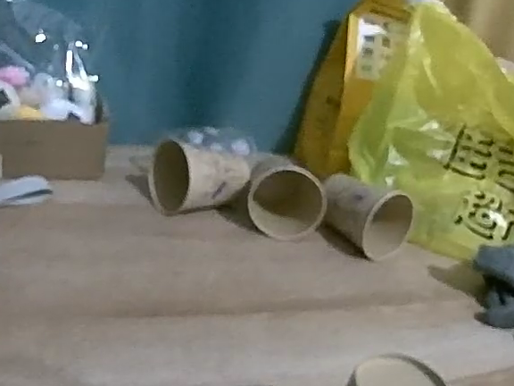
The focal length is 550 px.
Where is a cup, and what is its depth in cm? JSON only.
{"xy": [358, 201], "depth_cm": 50.3}
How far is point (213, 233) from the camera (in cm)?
51.5
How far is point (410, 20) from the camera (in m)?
0.563
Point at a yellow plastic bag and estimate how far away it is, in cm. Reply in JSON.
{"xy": [501, 156], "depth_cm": 52.9}
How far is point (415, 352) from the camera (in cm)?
40.0
